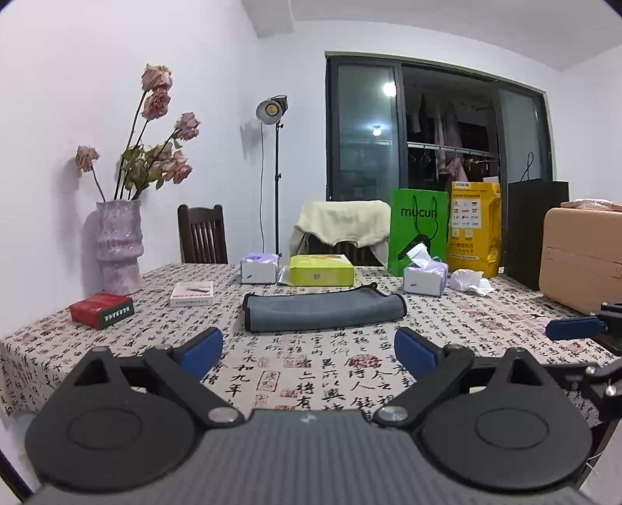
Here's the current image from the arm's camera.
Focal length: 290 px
What's the camera depth reading for the white box at (192,293)? (in centimetres) Digits only.
=> 59.9
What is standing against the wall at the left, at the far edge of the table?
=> It is a pale, textured vase holding pink flowers.
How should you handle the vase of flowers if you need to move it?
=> Grip the vase gently, keeping it upright.
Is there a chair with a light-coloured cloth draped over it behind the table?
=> Yes, a chair behind the table has a pale cloth over its back.
